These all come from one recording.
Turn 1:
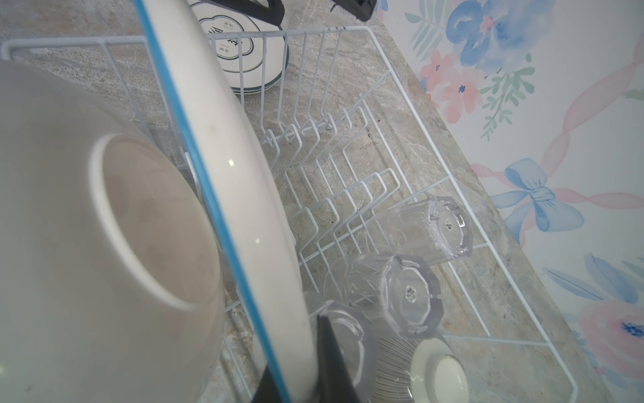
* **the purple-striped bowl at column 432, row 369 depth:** 216 millimeters
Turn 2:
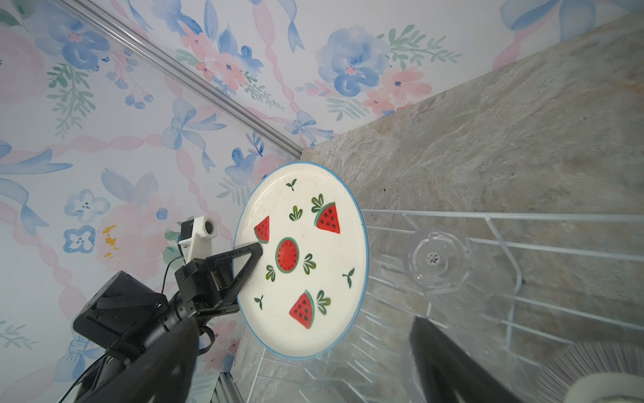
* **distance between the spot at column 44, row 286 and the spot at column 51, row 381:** 194 millimeters
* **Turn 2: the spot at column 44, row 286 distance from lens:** 484 millimeters
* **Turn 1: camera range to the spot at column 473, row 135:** 476 millimeters
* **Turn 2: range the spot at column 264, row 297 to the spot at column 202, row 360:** 559 millimeters
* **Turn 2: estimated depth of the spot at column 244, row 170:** 763 millimeters
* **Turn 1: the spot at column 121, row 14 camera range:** 290 millimeters
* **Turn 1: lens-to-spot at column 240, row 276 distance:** 49 millimeters
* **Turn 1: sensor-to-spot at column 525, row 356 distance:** 385 millimeters
